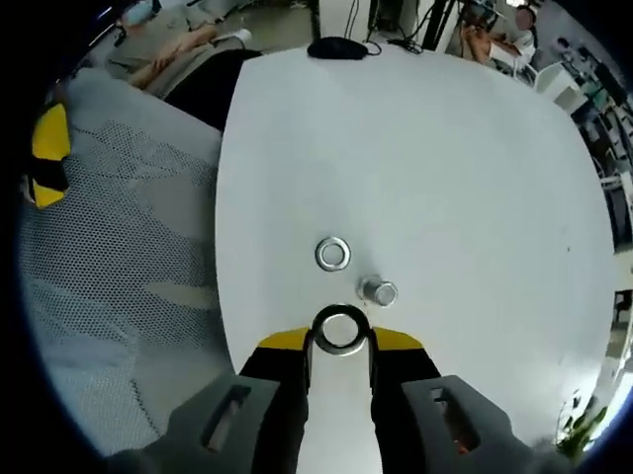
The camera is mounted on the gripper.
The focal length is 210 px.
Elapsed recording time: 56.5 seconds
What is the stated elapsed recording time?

The stated elapsed recording time is 56.5 seconds.

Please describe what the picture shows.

A gripper with yellow-and-black jaws holds a metal ring above a white table on which small metal parts rest, with people and equipment in the background of a room.

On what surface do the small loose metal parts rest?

The small metal parts rest on the white table.

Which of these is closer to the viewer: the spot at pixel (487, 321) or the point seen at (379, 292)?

The point seen at (379, 292).

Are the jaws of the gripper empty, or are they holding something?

Holding something

